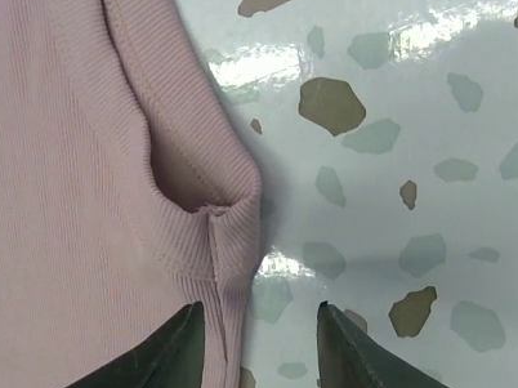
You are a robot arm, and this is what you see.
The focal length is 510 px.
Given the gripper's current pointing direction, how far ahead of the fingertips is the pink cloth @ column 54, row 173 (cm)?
7.1cm
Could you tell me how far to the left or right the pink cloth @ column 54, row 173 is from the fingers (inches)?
Left 3.2in
